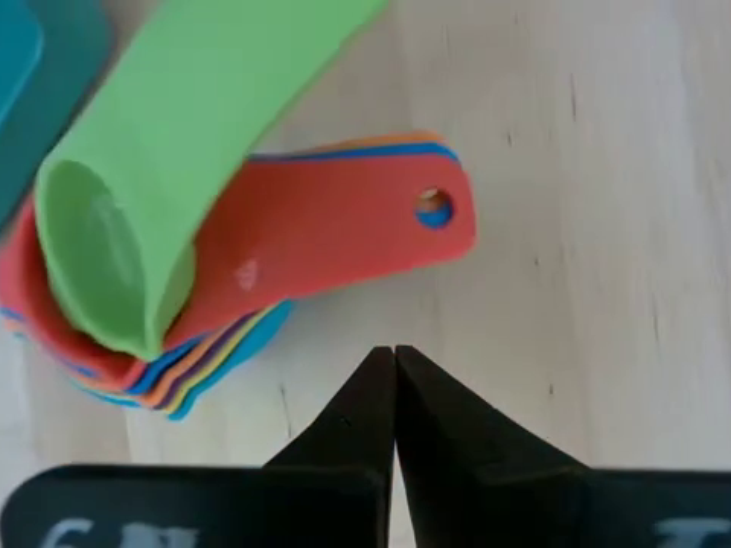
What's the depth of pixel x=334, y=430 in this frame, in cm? 6.7 cm.
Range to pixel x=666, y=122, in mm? 179 mm.
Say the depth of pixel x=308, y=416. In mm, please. 198 mm.
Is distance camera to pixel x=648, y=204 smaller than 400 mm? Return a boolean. True
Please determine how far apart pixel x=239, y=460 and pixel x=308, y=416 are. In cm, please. 3.6 cm.
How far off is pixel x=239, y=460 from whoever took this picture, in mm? 202 mm.
